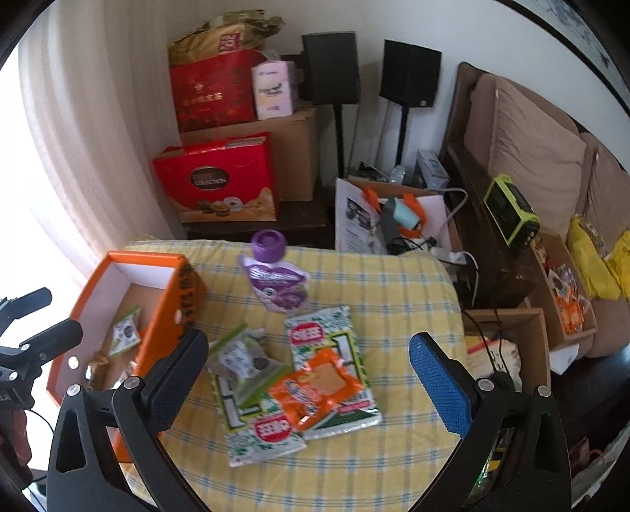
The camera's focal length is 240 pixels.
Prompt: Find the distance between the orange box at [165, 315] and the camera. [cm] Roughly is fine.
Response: About 22 centimetres.

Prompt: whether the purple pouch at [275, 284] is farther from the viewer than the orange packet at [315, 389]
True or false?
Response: True.

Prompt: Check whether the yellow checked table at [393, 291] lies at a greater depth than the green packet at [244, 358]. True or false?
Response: True.

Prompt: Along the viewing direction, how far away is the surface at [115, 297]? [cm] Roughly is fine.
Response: About 29 centimetres.

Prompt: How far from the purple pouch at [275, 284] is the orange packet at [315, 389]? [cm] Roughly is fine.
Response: About 12 centimetres.

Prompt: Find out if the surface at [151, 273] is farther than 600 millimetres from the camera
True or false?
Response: False.

